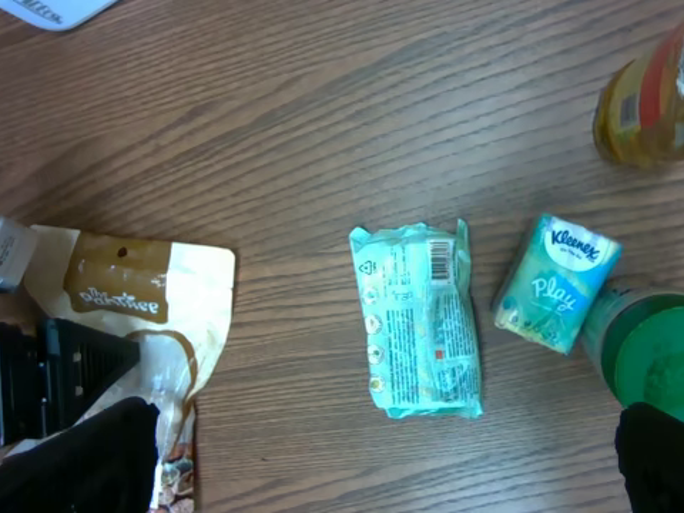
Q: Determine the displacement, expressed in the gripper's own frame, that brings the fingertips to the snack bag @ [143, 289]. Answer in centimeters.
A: Measured from the fingertips in the gripper's frame, the snack bag @ [143, 289] lies 19.4 centimeters to the left, 9.8 centimeters down and 23.3 centimeters forward.
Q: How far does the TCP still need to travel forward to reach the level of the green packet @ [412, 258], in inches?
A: 7.6 inches.
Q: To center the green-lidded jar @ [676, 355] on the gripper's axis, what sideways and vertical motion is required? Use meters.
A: To center the green-lidded jar @ [676, 355] on the tool axis, the gripper moves 0.129 meters to the right and 0.060 meters down.
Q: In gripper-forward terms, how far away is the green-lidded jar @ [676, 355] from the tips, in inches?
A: 4.1 inches or so.
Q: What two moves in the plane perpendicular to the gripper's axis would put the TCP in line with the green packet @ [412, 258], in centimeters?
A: To center the green packet @ [412, 258] on the tool axis, the gripper moves 0.8 centimeters to the right and 5.2 centimeters down.
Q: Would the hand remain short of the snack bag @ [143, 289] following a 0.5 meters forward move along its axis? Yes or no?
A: no
